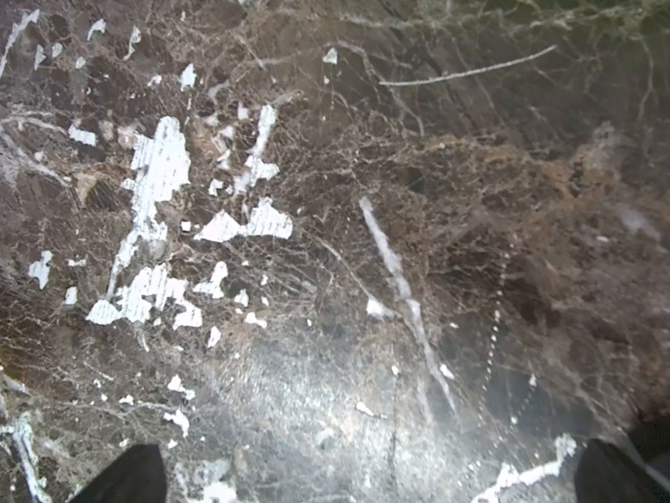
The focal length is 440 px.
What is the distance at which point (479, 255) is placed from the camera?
0.542 feet

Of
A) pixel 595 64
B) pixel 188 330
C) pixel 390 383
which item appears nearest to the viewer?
pixel 595 64

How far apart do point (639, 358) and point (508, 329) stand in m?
0.043

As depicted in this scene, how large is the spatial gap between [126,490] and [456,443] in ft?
0.402

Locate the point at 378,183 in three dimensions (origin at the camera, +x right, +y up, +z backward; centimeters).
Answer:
(1.9, 2.6, -17.8)

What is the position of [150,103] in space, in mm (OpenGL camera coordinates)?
(-88, 67, -216)

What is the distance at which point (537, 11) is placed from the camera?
0.152 m

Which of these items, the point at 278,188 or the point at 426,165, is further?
the point at 278,188

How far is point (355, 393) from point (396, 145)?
96mm

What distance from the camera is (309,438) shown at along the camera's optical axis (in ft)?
0.638

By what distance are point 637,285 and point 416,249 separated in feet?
0.256

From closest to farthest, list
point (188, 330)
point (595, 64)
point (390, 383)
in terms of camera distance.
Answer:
point (595, 64), point (390, 383), point (188, 330)

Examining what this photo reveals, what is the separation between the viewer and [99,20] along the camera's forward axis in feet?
0.739

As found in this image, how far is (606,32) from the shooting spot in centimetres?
14.5

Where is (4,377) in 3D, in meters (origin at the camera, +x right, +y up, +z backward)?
(-0.178, -0.062, -0.259)

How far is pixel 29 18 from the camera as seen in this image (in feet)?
0.794

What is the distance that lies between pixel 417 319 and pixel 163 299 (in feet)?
0.400

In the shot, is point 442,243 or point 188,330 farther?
point 188,330

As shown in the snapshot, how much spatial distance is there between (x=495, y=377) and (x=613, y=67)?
113 mm

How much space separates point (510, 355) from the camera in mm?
163

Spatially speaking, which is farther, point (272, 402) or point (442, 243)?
point (272, 402)

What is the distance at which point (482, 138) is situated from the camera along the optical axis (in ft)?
0.532

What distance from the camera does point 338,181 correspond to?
184 mm
